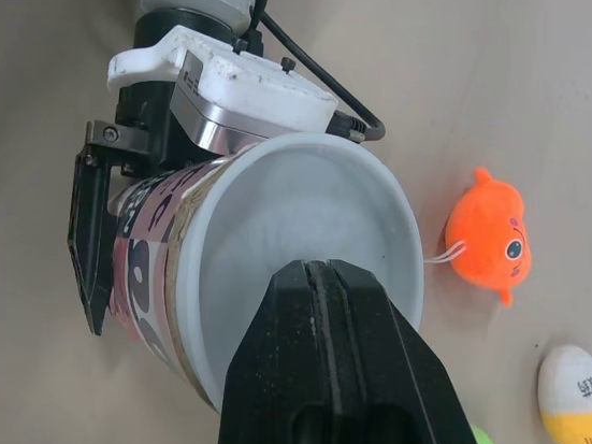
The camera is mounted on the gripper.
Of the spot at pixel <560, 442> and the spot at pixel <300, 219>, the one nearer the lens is the spot at pixel <300, 219>.
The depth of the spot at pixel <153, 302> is 0.096 m.
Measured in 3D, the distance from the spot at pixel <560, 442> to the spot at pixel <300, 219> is 0.427 m.
